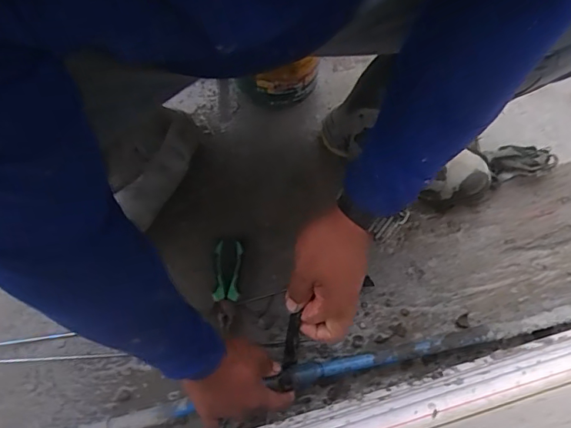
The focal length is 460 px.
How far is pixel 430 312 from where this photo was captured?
2.401 ft

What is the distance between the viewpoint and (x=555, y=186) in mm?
814

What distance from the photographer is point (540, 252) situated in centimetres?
76.8

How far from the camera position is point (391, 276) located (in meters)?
0.751

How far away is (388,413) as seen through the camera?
44.7 centimetres

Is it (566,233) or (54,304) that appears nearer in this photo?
(54,304)

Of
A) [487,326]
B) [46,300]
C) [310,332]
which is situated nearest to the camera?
[46,300]

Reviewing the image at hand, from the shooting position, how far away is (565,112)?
0.866 metres

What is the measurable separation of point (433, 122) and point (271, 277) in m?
0.415

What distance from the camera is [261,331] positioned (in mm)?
714

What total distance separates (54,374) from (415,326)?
1.799 ft

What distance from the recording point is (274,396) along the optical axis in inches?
22.67

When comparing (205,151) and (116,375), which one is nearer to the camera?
(116,375)

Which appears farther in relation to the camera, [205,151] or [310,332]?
[205,151]

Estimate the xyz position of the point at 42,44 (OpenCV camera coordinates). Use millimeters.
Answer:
(-119, -83, 228)

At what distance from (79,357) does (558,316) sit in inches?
28.21

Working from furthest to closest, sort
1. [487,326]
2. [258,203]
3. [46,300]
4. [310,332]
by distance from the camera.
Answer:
1. [258,203]
2. [487,326]
3. [310,332]
4. [46,300]

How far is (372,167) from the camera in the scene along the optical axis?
0.426 meters

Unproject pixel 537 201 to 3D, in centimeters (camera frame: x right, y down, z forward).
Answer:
(43.6, -2.2, 80.4)

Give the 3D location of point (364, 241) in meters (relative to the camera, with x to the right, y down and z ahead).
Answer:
(0.074, 0.026, 0.435)

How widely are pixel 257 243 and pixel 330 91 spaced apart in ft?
1.075

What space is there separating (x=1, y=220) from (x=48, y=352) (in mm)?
477

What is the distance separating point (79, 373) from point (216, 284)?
9.25 inches
